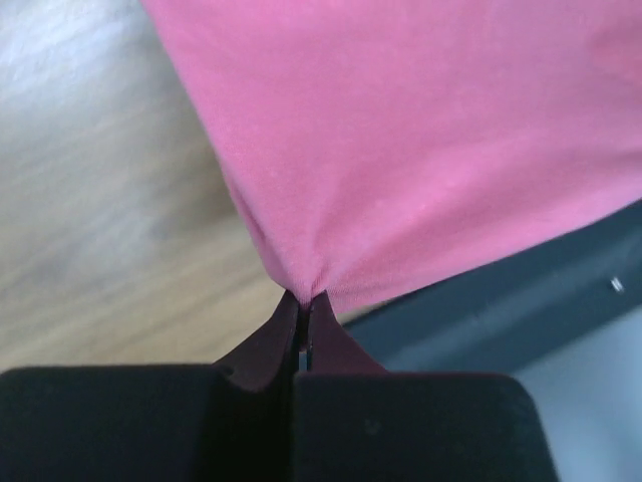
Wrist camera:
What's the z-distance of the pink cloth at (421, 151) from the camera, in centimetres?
approximately 20.6 cm

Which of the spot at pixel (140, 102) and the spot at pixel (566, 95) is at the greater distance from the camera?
the spot at pixel (566, 95)

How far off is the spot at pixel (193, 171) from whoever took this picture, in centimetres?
approximately 19.8 cm

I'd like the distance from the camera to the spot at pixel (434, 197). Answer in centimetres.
approximately 21.0 cm

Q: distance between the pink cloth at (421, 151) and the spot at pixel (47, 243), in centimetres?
approximately 19.6 cm

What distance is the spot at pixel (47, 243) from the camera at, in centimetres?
approximately 19.5 cm

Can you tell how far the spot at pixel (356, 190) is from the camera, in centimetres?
approximately 19.5 cm

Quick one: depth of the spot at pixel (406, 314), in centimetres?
approximately 27.6 cm

